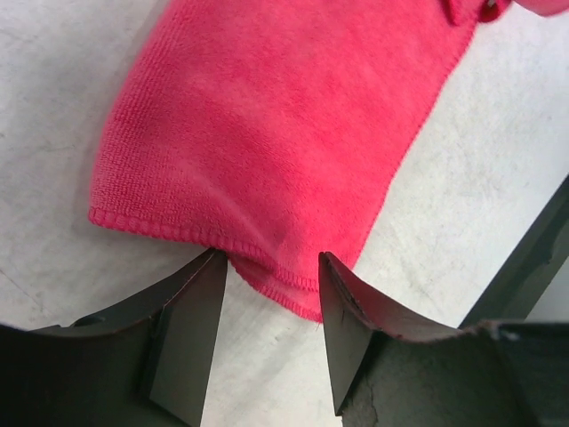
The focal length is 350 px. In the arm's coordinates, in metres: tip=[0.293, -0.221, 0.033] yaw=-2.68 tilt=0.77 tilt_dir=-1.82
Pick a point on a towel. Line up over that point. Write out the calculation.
Towel: pixel (265, 120)
Where the gripper would land: (263, 252)
Gap right in the image ≈ 0.005 m
Gap up in the image ≈ 0.055 m
Image right, in the arm's axes = (cos(yaw), sin(yaw)) = (cos(-2.68), sin(-2.68)) = (-0.895, -0.445)
Image up, in the arm's axes = (-sin(yaw), cos(yaw)) = (0.445, -0.895)
Move = gap right * image right + gap up * image up = 0.005 * (-0.895, -0.445) + 0.055 * (0.445, -0.895) = (0.020, -0.051) m
Goal = tip + move = (0.293, -0.221) + (0.020, -0.051) = (0.313, -0.272) m
Length of the move = sqrt(0.020^2 + (-0.051)^2) = 0.055 m
Lined up before the move (within 0.02 m)? 0.055 >= 0.02, so no
